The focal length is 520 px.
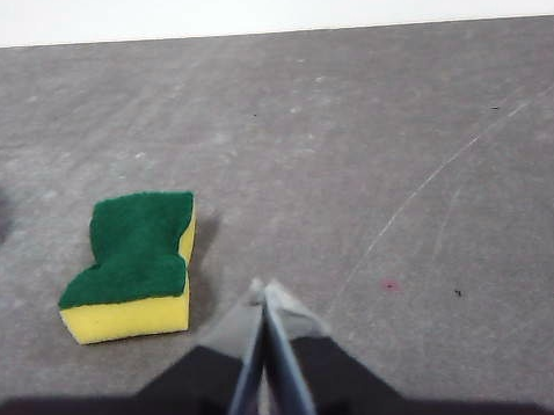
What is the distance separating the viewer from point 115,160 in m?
0.47

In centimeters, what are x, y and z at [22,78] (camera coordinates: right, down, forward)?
(-34.1, -17.3, 69.3)

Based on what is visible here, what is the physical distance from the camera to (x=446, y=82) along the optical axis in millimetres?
537

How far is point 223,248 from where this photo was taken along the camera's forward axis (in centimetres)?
34.7

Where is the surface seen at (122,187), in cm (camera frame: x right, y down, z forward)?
(-12.8, -1.7, 42.8)

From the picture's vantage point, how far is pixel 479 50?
60.2cm

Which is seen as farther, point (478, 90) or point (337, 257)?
point (478, 90)

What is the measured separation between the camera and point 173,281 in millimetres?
277

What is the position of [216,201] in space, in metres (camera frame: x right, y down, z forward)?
(-0.046, -0.005, 0.395)

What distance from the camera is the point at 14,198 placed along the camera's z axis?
429 millimetres

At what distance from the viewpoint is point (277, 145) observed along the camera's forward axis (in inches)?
18.15

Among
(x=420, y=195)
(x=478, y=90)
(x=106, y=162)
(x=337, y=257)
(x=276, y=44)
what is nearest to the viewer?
(x=337, y=257)

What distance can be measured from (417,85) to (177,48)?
1.186 feet

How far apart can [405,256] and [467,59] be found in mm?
352

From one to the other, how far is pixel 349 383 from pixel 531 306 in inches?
9.15

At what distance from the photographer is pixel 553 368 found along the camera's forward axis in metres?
0.25

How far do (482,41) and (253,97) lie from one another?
0.29m

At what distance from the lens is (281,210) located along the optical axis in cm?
37.6

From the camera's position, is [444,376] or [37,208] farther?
[37,208]

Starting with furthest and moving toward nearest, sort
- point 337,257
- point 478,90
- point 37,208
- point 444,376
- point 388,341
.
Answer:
point 478,90, point 37,208, point 337,257, point 388,341, point 444,376

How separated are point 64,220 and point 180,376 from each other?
34.2 cm

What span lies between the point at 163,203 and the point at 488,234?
0.21 m

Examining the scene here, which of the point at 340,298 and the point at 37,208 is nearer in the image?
the point at 340,298
